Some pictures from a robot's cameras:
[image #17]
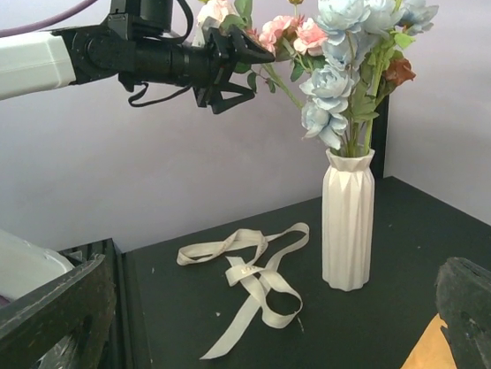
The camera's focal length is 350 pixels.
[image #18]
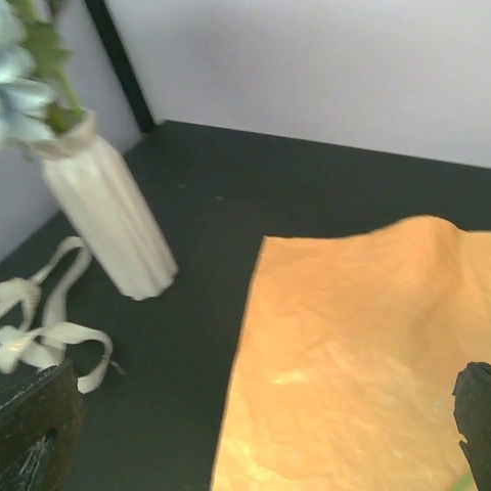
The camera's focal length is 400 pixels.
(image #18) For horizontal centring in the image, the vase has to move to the right.
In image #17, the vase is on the right.
